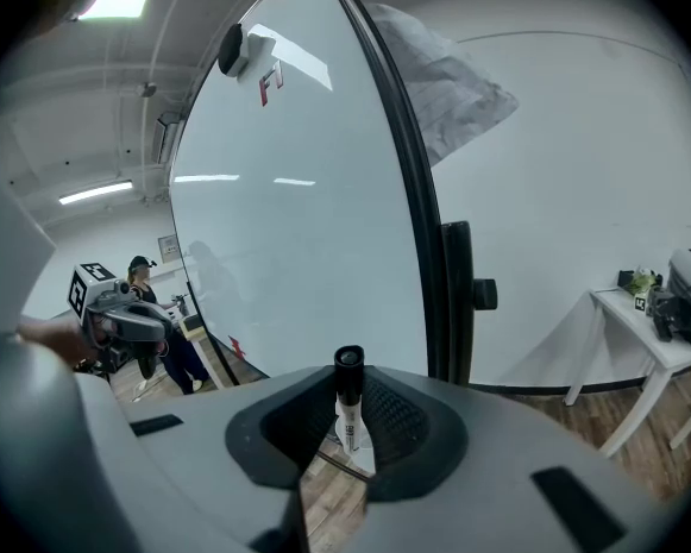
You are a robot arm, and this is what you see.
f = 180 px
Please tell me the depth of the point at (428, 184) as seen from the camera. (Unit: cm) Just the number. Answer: 11.9
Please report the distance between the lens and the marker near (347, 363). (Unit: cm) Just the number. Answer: 9.9
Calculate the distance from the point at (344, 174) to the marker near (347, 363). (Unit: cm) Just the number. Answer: 15.7
